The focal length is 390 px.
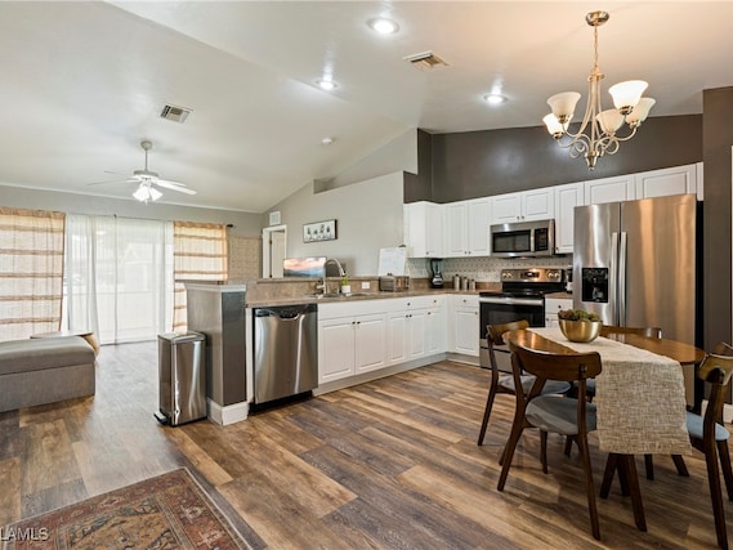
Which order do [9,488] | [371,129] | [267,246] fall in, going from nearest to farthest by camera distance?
[9,488] → [371,129] → [267,246]

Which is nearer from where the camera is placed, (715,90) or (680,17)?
(680,17)

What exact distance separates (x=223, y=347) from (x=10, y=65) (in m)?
3.07

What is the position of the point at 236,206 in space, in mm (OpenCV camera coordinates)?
(-2570, -1348, 7723)

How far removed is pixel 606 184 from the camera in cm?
399

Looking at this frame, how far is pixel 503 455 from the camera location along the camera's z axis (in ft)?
8.04

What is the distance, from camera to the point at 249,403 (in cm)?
322

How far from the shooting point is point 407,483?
2172 mm

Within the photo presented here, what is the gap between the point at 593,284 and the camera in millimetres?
3605

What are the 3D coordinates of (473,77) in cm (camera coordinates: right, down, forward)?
(94, -172, 339)

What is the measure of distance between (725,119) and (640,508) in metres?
3.00

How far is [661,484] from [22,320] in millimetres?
7469

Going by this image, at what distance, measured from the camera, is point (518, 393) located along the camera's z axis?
2.04 m

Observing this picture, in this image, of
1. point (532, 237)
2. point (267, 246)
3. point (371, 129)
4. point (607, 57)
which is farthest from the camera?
point (267, 246)

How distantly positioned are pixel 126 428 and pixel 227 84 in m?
3.31

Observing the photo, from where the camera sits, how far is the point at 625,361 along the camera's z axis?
180cm

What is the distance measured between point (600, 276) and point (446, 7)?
263 cm

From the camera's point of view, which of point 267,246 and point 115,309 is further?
point 267,246

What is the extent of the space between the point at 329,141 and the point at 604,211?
3.73 m

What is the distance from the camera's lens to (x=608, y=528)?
1.77 metres

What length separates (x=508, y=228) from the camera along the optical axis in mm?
4713

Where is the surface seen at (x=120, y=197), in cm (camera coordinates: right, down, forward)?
(-409, -129, 653)
